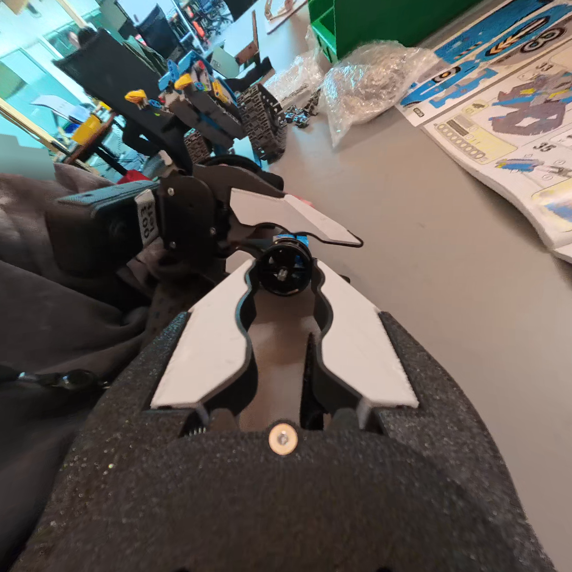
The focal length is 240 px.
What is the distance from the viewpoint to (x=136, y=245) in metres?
0.17

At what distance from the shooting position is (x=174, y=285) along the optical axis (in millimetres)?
315

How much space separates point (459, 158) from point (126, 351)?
40.3 centimetres

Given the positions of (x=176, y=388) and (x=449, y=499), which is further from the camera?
(x=176, y=388)

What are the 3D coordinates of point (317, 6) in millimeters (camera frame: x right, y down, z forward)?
(55, -494, 424)

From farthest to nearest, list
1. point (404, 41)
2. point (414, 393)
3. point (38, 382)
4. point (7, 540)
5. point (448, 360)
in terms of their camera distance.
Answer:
point (404, 41)
point (38, 382)
point (7, 540)
point (448, 360)
point (414, 393)

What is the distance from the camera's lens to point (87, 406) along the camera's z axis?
0.862ft

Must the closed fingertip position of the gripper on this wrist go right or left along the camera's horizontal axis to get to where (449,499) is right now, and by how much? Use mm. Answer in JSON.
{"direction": "right", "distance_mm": 30}

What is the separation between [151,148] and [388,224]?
1.96 m

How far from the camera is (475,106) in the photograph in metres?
0.23

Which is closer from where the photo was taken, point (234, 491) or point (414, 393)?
point (234, 491)

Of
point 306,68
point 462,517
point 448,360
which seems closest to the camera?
point 462,517

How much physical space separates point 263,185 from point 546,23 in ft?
1.12

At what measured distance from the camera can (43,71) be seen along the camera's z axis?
4456 millimetres

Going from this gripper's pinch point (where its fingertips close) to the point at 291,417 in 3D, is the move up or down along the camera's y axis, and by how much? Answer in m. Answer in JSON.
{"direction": "down", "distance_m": 0.117}

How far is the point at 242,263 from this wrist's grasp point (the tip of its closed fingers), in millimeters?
57

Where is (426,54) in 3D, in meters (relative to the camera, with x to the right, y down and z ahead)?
(0.146, -0.241, 0.250)

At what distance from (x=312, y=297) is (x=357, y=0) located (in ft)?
1.20

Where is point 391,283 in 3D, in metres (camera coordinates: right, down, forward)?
(0.086, -0.002, 0.197)

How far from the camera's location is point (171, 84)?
11.90 inches

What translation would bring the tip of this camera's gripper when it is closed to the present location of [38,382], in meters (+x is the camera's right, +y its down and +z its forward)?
(-0.241, 0.110, 0.082)

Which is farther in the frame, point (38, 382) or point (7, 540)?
point (38, 382)

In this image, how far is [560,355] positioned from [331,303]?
139 mm

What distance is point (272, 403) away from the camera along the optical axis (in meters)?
0.20

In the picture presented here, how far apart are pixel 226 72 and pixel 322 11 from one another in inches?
18.39

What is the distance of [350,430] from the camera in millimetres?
56

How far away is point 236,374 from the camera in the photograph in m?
0.07
